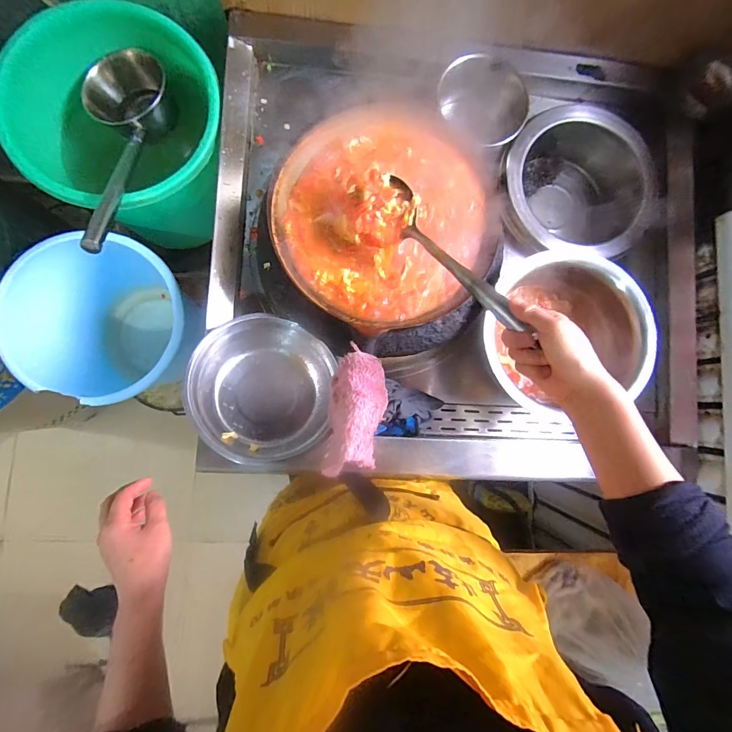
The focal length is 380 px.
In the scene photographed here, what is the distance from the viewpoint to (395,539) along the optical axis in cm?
33.6

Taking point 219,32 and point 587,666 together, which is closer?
point 587,666

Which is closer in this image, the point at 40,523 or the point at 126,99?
the point at 126,99

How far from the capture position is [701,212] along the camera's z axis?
29.09 inches

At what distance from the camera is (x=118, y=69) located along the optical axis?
2.376 feet

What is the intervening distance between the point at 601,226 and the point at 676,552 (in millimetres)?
663

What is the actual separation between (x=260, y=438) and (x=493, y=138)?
65.2 cm

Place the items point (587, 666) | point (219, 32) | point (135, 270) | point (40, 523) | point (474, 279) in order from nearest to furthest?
1. point (474, 279)
2. point (587, 666)
3. point (219, 32)
4. point (135, 270)
5. point (40, 523)

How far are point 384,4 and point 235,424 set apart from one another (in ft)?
2.516

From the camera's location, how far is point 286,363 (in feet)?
2.128

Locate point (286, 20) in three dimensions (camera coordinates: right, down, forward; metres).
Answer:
(-0.144, -0.621, 0.676)

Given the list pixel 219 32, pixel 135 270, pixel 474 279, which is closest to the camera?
pixel 474 279

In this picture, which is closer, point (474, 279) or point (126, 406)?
point (474, 279)

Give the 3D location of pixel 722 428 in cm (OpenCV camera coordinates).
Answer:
(63.7, 11.2, 67.6)

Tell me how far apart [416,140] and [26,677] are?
189.1cm

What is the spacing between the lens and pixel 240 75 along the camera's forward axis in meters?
0.665

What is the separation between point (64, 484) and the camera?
1.355m

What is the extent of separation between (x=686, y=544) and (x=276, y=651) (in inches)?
13.16

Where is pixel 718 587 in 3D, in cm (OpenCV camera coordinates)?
(27.2, 17.1, 29.3)

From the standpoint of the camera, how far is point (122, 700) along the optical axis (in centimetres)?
34.0

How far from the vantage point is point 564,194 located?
0.790m

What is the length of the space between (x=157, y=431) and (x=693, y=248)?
168.6 centimetres

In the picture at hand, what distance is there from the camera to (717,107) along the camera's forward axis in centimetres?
69.0
